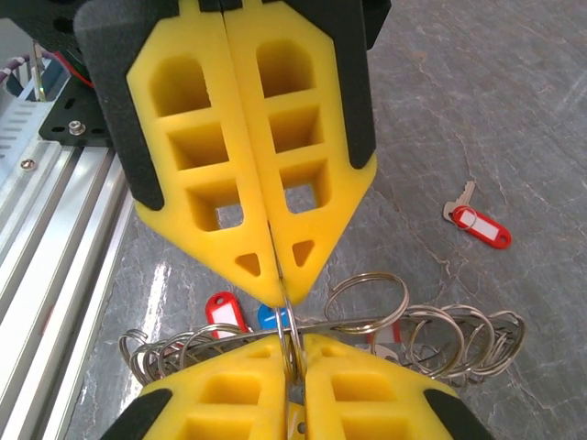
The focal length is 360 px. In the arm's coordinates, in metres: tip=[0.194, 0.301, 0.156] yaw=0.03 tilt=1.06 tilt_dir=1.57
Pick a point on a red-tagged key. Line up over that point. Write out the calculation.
Red-tagged key: pixel (468, 219)
Going straight down, the gripper lands at: (285, 414)
Gap right in the image ≈ 0.143 m
Gap up in the image ≈ 0.137 m
Image right, in the arm's axes = (cos(yaw), sin(yaw)) = (cos(0.03), sin(0.03)) = (1.000, 0.030)
Image up, in the arm's axes = (-sin(yaw), cos(yaw)) = (-0.030, 1.000)
Move = gap right × image right + gap up × image up = 0.143 × (1.000, 0.030) + 0.137 × (-0.030, 1.000) = (0.139, 0.141) m
Goal = tip + move = (0.194, 0.301) + (0.139, 0.141) = (0.333, 0.442) m
Length of the move = √(0.139² + 0.141²) = 0.198 m
Lined up before the move (within 0.02 m)? 0.198 ≥ 0.02, so no
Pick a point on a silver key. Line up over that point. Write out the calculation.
Silver key: pixel (463, 201)
Going straight down, the gripper lands at: (285, 414)
Gap right in the image ≈ 0.148 m
Gap up in the image ≈ 0.159 m
Image right, in the arm's axes = (cos(yaw), sin(yaw)) = (cos(0.03), sin(0.03)) = (1.000, 0.030)
Image up, in the arm's axes = (-sin(yaw), cos(yaw)) = (-0.030, 1.000)
Move = gap right × image right + gap up × image up = 0.148 × (1.000, 0.030) + 0.159 × (-0.030, 1.000) = (0.143, 0.163) m
Goal = tip + move = (0.194, 0.301) + (0.143, 0.163) = (0.337, 0.464) m
Length of the move = √(0.143² + 0.163²) = 0.217 m
Lined up before the move (within 0.02 m)? 0.217 ≥ 0.02, so no
